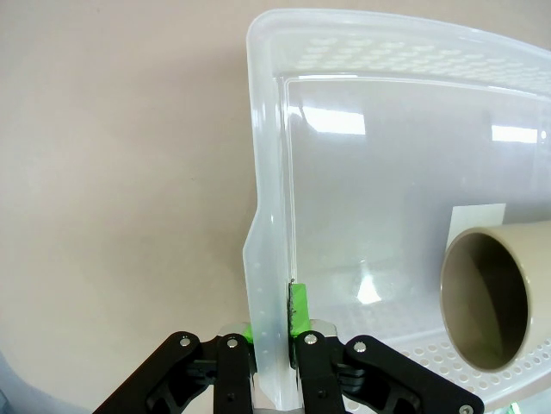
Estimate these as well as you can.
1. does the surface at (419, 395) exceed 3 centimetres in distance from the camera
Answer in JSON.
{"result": true}
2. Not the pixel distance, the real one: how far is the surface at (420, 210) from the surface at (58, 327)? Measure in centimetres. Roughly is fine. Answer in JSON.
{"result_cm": 36}
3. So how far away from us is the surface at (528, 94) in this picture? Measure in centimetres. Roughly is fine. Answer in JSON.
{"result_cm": 16}
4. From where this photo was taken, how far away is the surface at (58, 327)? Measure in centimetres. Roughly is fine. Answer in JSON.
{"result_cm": 27}
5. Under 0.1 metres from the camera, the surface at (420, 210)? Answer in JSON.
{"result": false}
